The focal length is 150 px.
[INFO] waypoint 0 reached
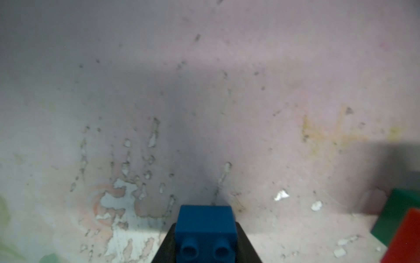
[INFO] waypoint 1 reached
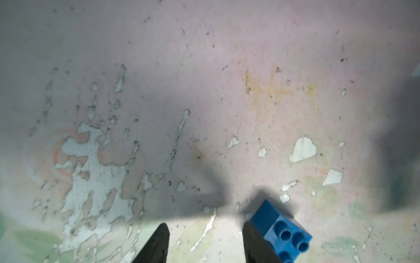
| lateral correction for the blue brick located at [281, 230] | Right. |
